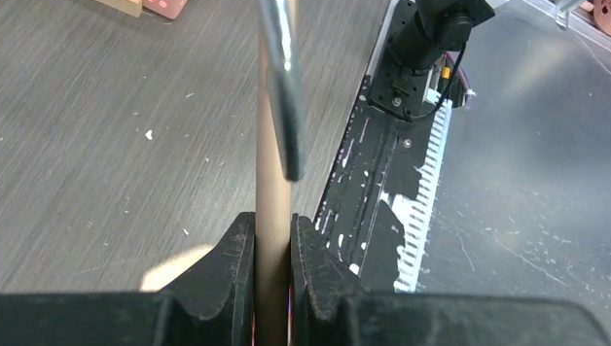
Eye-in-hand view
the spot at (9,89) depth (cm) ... 38.1
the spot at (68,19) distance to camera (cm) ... 42.9
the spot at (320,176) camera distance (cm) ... 47.3
